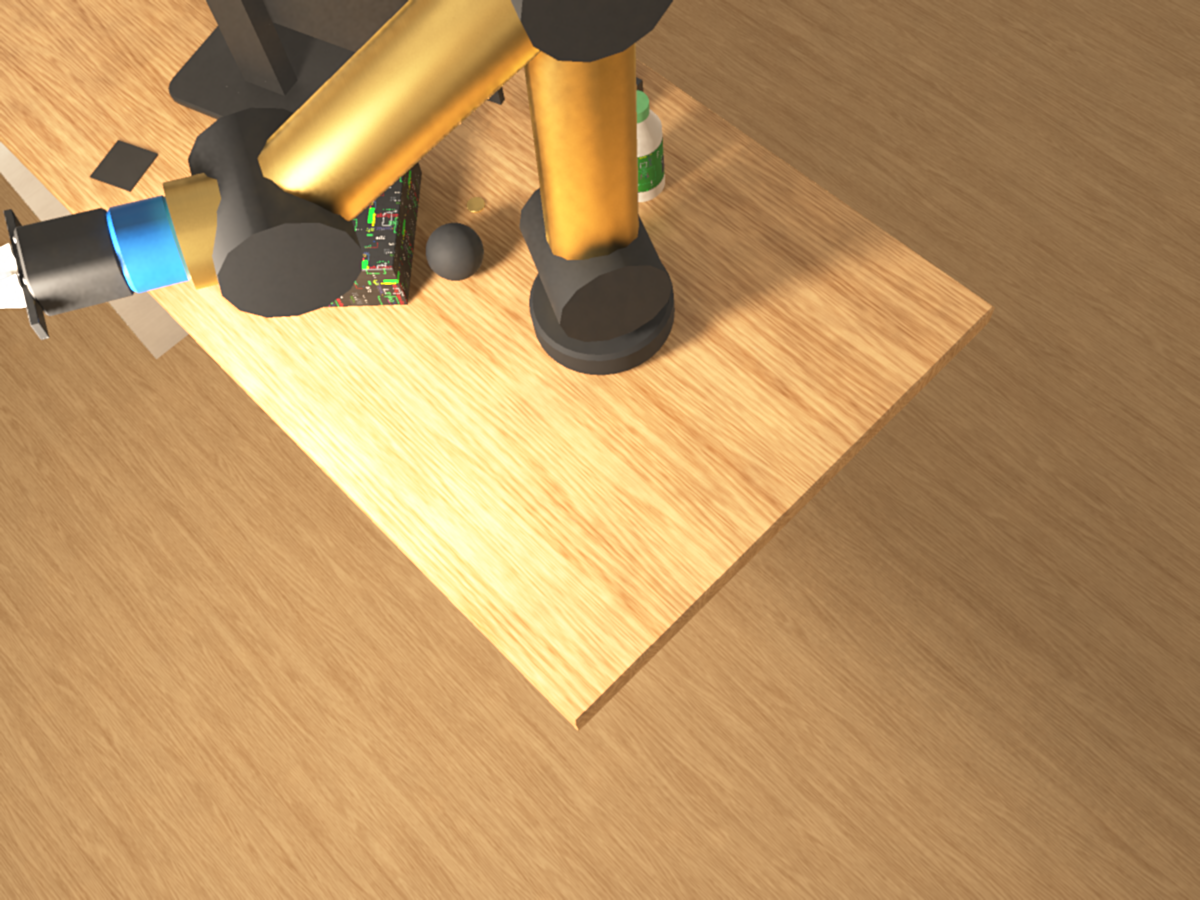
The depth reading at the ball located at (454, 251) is 1131 millimetres.
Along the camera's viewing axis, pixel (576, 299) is 1002 millimetres out.
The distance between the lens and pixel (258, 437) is 2001 millimetres.
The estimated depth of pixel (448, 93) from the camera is 782 millimetres.
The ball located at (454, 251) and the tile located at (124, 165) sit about 422 millimetres from each other.
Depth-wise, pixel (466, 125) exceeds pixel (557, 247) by 265 millimetres.
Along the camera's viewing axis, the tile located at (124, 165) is 1280 millimetres out.
